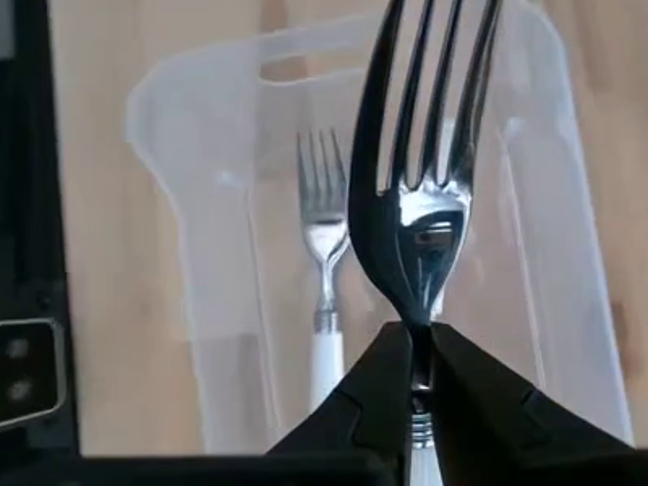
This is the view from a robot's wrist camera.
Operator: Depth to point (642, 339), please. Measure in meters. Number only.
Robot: 0.205
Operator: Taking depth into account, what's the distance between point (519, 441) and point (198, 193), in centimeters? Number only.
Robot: 22.1
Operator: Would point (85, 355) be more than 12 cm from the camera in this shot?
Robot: Yes.
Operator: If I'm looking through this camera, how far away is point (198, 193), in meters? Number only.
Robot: 0.258
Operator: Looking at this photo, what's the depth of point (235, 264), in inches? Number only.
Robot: 9.9
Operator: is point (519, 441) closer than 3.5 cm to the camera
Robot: No.
